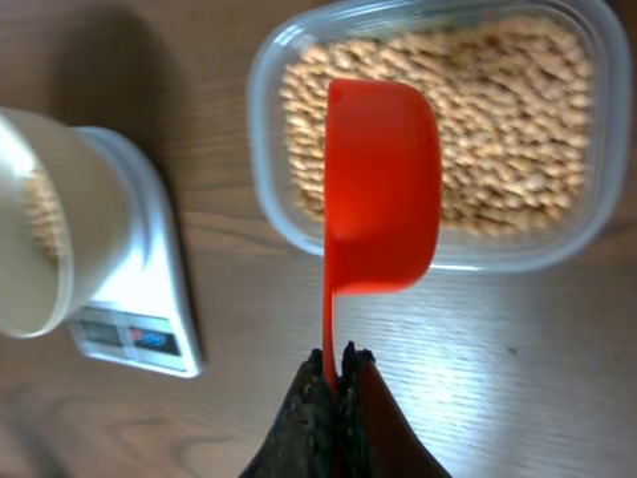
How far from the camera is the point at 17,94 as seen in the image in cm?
40.7

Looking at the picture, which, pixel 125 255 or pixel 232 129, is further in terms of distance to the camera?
pixel 125 255

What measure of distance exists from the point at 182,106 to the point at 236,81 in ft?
0.18

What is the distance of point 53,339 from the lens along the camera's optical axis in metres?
0.49

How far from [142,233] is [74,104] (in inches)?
5.61

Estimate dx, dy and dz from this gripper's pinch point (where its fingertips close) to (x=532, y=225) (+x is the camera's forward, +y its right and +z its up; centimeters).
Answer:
(9.0, 9.2, 4.0)

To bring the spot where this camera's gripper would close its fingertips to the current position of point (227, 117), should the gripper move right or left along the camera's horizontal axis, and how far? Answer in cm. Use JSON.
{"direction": "left", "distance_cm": 6.6}

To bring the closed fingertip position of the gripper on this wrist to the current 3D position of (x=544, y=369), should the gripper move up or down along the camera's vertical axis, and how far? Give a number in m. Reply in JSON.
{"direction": "down", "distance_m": 0.043}

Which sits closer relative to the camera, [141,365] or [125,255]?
[125,255]

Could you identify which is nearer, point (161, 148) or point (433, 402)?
point (433, 402)

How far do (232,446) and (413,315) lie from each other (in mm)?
232

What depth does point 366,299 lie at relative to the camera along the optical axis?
29.5 centimetres

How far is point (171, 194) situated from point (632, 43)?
12.30 inches

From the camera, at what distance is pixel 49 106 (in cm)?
39.2

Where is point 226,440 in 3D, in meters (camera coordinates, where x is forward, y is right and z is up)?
(0.401, -0.086, -0.187)

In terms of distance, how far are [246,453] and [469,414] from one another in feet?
0.70

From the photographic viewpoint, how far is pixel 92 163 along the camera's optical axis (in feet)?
0.99

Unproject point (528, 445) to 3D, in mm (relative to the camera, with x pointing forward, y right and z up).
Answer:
(268, 133, -130)

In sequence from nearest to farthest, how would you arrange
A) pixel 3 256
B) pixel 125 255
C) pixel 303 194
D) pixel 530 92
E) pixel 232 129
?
pixel 530 92, pixel 303 194, pixel 232 129, pixel 125 255, pixel 3 256

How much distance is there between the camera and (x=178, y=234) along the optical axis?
0.36 meters

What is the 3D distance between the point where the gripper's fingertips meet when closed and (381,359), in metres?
0.22

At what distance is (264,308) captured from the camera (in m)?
0.34

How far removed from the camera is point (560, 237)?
171mm

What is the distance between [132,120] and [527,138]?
0.979ft

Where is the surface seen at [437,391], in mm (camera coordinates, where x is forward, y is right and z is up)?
(289, 80, -102)

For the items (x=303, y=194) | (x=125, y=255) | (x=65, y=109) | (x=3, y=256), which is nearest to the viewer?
(x=303, y=194)

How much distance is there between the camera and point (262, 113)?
0.21m
